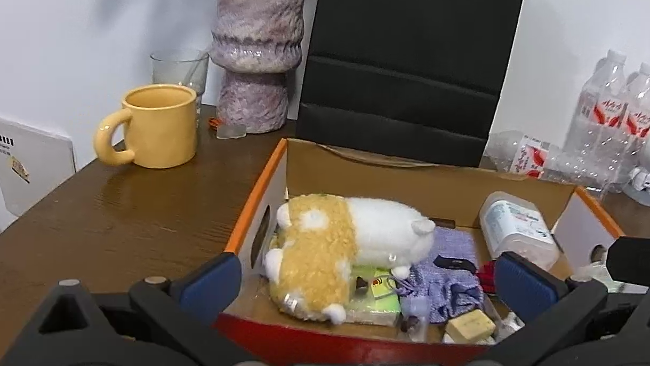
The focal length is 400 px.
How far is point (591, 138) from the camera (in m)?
0.57
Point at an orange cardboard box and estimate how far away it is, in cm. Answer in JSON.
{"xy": [259, 191], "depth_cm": 29.5}
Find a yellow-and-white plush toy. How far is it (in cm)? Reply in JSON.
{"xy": [339, 248], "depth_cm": 26.7}
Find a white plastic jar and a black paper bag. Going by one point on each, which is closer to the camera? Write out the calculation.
White plastic jar: pixel (517, 227), depth ~ 35.2 cm
Black paper bag: pixel (409, 40), depth ~ 48.3 cm
Compare the depths: 35.2 < 48.3
Closer: white plastic jar
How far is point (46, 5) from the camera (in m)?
0.61
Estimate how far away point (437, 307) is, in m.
0.28
